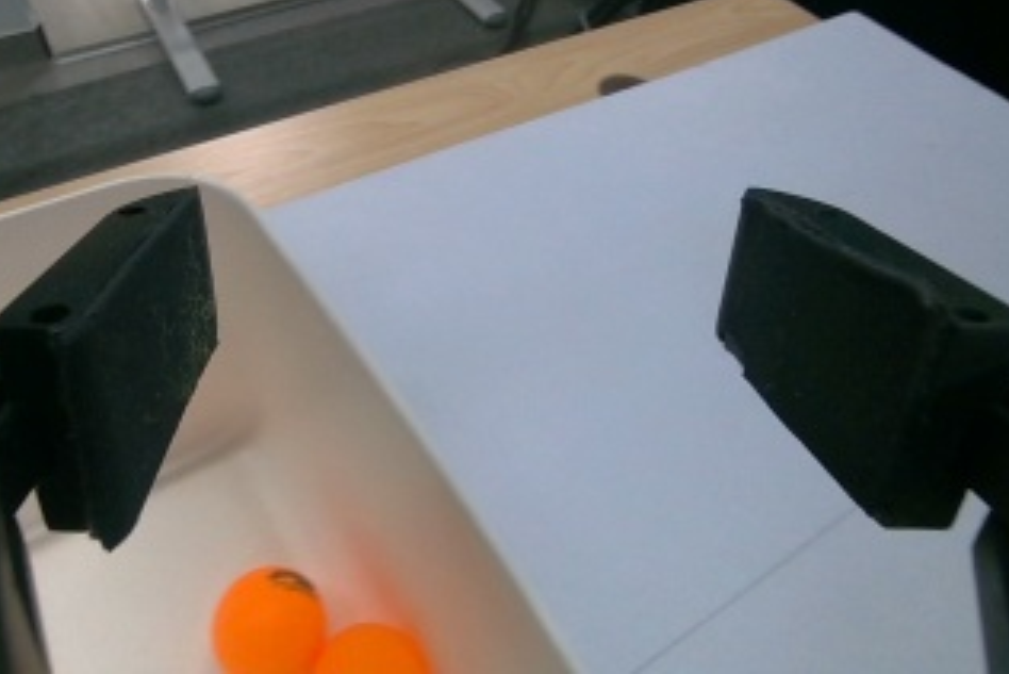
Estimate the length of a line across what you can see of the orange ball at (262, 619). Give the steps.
Physical span ~ 4.0 cm
Edge pixels: (215, 619), (324, 619)
Span in the image = 324 - 215 = 109 px
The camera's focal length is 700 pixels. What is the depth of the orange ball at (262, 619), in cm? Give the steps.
Distance = focal length * physical span / span in the image = 700 * 4.0 / 109 = 25.7 cm
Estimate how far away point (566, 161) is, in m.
0.466
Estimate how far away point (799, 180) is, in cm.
47.3
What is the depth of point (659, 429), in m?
0.339
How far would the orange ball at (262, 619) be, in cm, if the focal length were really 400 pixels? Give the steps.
Distance = focal length * physical span / span in the image = 400 * 4.0 / 109 = 14.7 cm
